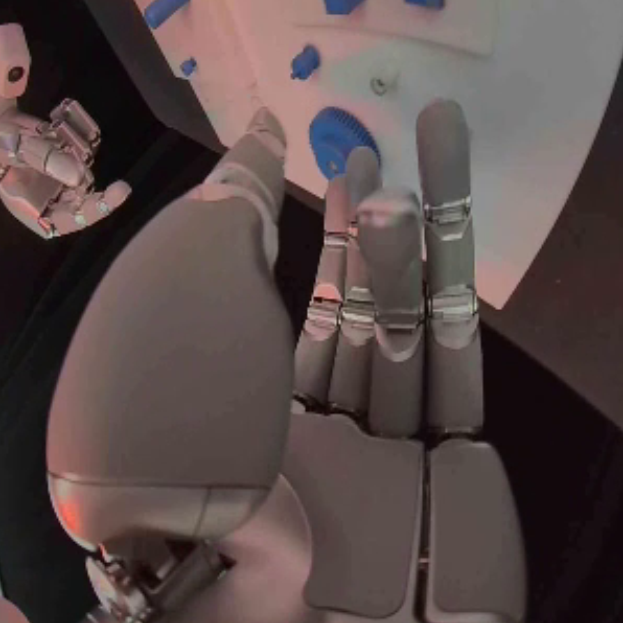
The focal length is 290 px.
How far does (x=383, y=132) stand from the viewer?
0.167 m

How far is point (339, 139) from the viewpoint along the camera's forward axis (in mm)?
182

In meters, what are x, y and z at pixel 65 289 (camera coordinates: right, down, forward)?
(-0.938, -0.025, 0.834)

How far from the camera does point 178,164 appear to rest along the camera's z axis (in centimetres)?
84.8

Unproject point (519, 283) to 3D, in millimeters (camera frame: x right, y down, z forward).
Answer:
(152, -9, 179)

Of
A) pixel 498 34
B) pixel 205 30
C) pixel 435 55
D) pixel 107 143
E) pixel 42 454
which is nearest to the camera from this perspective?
pixel 498 34

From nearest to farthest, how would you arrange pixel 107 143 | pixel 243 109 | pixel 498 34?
pixel 498 34 < pixel 243 109 < pixel 107 143

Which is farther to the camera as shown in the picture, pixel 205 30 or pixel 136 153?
pixel 136 153

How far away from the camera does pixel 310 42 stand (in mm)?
142

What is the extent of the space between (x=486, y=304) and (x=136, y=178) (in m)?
1.130

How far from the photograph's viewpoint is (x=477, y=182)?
14.4 centimetres

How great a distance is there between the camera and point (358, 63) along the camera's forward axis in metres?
0.135

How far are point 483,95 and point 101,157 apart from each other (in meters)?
1.265

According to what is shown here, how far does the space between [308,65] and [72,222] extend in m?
0.239

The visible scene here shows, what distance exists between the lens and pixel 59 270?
34.87 inches

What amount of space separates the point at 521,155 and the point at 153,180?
1.051 meters

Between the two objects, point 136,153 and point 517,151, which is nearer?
point 517,151

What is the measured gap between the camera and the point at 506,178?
5.02 inches

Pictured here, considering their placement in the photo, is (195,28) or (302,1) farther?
(195,28)

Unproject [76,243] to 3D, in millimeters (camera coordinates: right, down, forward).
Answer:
(-965, -186, 898)

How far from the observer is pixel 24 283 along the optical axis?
2.769ft

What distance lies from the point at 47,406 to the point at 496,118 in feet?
3.985

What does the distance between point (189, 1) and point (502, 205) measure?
0.250 metres
